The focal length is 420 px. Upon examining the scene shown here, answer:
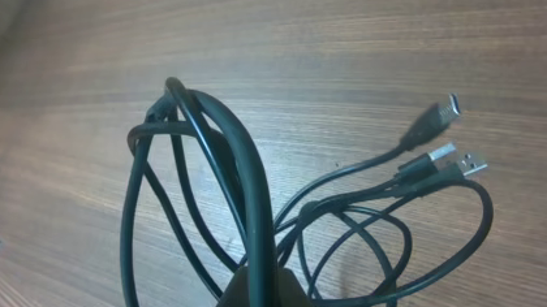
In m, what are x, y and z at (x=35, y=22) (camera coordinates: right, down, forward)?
(-0.458, -0.252, 0.791)

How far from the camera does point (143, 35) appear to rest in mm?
582

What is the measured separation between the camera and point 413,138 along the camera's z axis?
0.331 m

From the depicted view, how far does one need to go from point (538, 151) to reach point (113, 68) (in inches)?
20.37

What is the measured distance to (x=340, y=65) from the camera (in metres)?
0.393

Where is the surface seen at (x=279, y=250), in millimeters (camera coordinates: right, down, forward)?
(5, 75, 334)

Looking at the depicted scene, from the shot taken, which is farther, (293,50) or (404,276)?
(293,50)

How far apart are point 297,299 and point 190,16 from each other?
0.524 m

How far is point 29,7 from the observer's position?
2.758 ft

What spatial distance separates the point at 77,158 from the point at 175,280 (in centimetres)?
25.0

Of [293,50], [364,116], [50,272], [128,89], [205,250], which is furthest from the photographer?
[128,89]

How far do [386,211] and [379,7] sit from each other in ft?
0.653

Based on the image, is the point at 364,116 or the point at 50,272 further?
the point at 50,272

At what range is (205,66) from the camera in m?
0.488

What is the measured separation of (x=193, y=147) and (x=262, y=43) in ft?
0.443

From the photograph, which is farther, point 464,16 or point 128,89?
point 128,89

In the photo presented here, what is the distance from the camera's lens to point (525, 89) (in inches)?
11.93

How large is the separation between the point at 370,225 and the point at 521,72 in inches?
6.26

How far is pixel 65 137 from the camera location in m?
0.577

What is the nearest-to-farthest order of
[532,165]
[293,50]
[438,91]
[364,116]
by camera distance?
[532,165]
[438,91]
[364,116]
[293,50]

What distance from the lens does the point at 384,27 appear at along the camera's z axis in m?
0.384

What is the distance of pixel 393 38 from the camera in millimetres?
375

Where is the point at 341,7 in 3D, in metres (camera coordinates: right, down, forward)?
(0.069, -0.148, 0.420)
